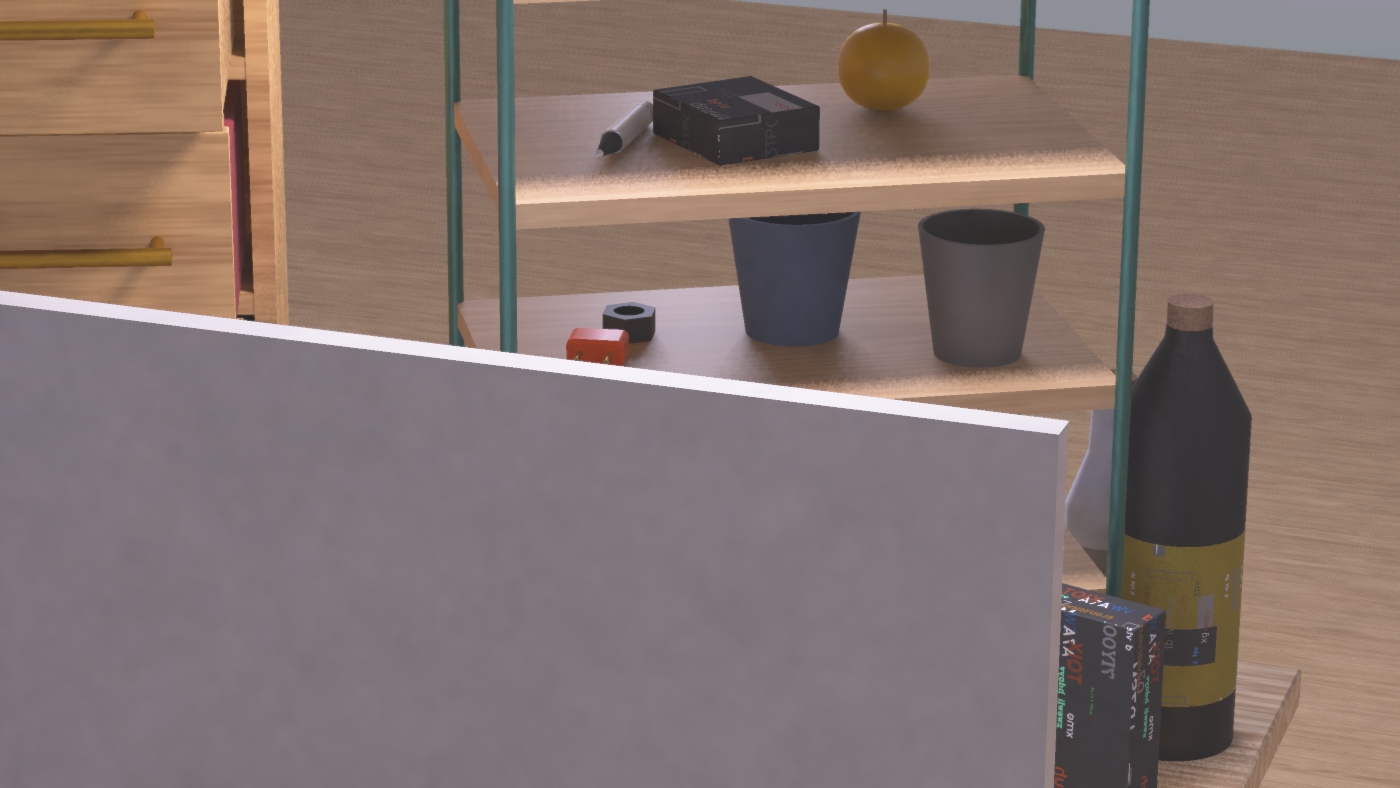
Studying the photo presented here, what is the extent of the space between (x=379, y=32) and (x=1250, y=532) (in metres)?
2.781

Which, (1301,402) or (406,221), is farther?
(406,221)

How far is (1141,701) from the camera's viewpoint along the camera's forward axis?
2331 millimetres

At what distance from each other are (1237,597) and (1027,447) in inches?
29.47

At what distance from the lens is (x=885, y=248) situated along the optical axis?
5724mm

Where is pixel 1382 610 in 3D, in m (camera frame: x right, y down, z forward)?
(0.799, 0.253, 4.404)

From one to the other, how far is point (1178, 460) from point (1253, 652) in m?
1.875

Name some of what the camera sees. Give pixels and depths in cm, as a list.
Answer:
- bottle (1189, 524): 246.9 cm
- box (736, 120): 232.2 cm

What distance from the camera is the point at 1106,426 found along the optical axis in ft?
8.404

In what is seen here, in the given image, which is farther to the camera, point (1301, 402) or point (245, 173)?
point (1301, 402)

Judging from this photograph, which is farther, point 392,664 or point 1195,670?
point 1195,670

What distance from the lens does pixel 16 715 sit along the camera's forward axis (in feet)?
6.719

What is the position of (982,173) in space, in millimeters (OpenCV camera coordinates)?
(174, -136, 2315)

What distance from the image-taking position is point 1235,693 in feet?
8.365

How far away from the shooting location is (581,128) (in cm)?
240.5

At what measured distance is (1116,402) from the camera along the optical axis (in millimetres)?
2365

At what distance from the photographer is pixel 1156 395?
8.071 feet

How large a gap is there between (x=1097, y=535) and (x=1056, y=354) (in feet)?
0.662
